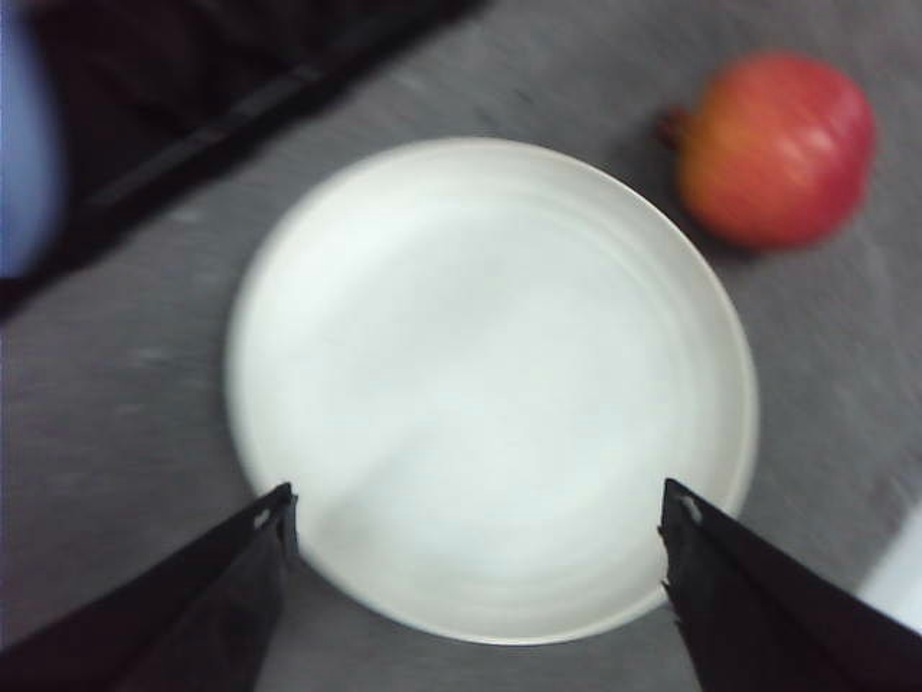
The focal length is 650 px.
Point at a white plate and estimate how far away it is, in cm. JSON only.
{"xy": [484, 346], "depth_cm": 28.7}
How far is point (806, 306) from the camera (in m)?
0.316
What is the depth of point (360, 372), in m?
0.277
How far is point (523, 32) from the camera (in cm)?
35.4
